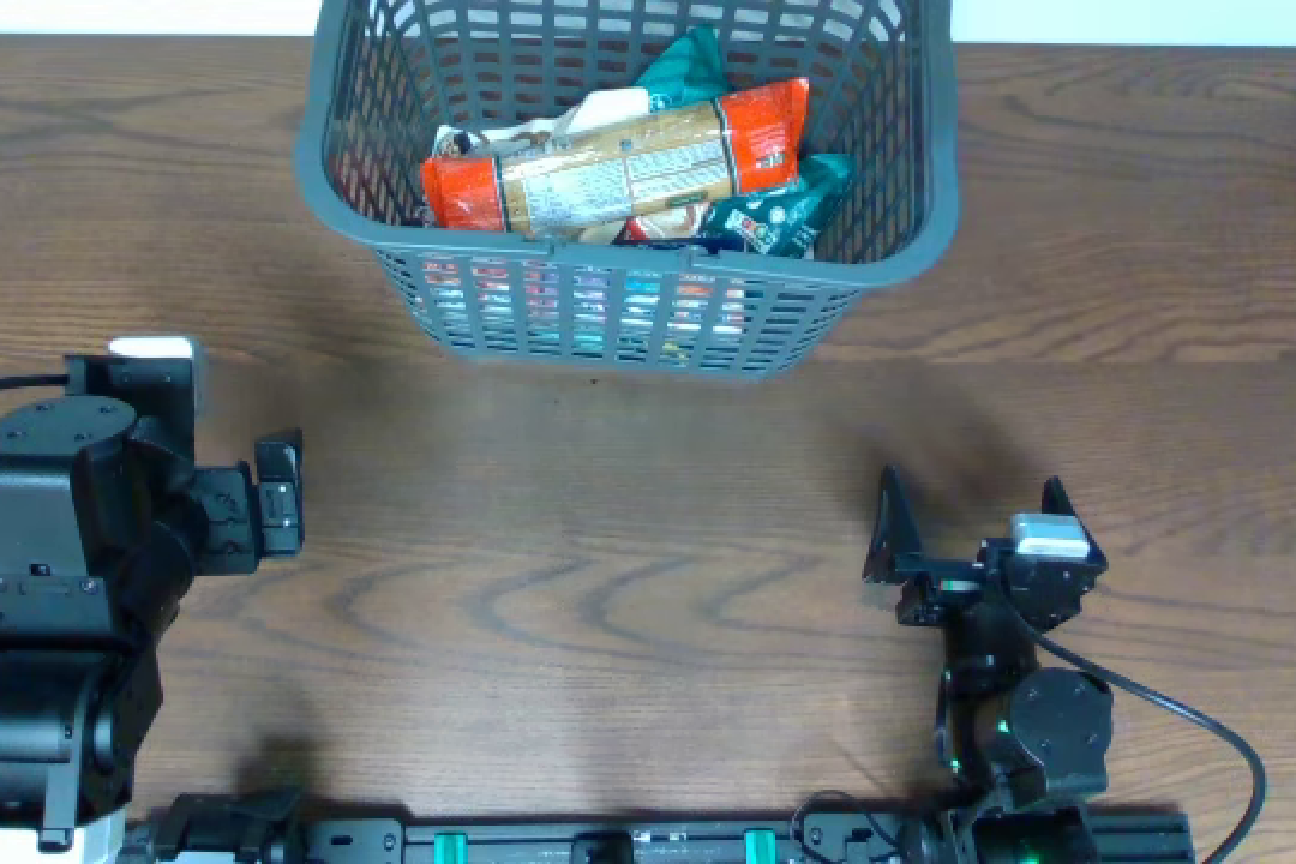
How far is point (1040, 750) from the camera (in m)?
0.591
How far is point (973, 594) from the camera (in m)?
0.695
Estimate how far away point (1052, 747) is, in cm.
59.1
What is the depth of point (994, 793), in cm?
68.2
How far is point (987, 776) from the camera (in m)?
0.652
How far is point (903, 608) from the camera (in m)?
0.735
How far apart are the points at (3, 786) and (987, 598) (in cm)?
55.5
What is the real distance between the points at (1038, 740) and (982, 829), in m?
0.095
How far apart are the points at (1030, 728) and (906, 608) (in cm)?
14.3
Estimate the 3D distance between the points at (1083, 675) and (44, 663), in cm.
52.3
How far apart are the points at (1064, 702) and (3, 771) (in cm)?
52.0
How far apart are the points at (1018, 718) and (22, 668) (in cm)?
49.2
